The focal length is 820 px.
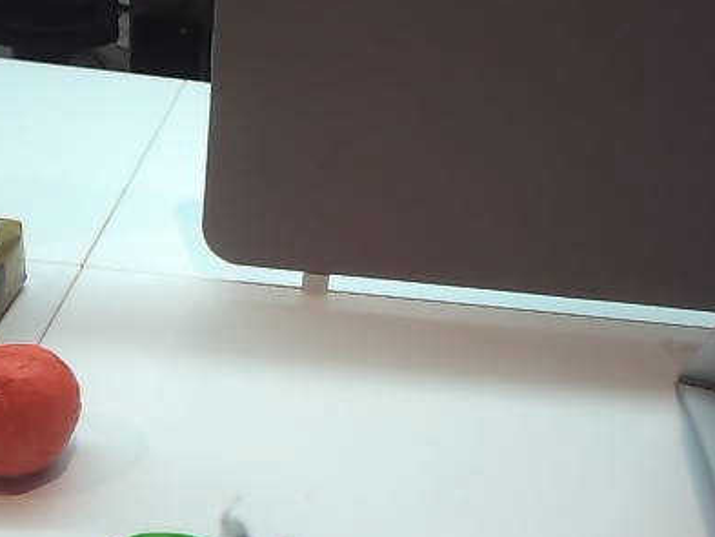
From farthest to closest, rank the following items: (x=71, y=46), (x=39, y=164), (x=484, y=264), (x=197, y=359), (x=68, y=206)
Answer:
(x=71, y=46), (x=39, y=164), (x=68, y=206), (x=484, y=264), (x=197, y=359)

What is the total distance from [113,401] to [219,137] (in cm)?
22.5

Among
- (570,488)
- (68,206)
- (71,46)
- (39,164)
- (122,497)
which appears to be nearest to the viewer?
(122,497)

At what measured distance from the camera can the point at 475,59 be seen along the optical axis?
0.63 m

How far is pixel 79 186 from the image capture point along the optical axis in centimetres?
86.7

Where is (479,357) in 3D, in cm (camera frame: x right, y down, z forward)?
(9.7, 7.1, 65.9)

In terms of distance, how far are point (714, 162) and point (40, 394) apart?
54.5cm

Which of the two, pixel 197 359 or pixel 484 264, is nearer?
pixel 197 359

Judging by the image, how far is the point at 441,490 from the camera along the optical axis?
1.670ft

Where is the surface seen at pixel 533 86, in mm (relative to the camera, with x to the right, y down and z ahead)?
(138, -143, 647)

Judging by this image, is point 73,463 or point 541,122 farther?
point 541,122

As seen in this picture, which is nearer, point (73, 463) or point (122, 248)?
point (73, 463)

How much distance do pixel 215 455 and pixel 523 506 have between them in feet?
0.62

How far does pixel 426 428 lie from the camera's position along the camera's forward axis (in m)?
0.56

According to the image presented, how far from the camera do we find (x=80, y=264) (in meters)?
0.71

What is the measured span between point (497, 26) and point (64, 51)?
270.6 cm

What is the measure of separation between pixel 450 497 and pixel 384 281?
0.29 metres

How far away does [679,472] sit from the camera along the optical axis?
56.1 centimetres

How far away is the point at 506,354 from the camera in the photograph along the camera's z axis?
0.67 metres

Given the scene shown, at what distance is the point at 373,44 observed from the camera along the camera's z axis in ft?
2.04

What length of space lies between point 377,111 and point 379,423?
24.4 centimetres

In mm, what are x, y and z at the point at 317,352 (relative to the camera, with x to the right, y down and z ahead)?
(-31, 64, 634)

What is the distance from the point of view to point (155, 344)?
0.61 meters
